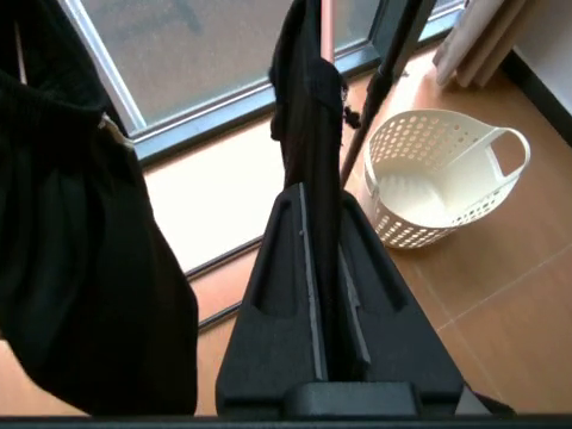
what is distance of the spot at pixel <216, 31> to the camera
1: 32 centimetres
2: 118 centimetres
3: 61 centimetres
2
If you stretched a string from the spot at pixel <197, 119> straight to the spot at pixel <559, 241>, how long would it be?
1: 192 centimetres
2: 136 centimetres
2
For this image, is the spot at pixel <255, 62> less than 90 centimetres away from the camera?
1: Yes
2: No
2
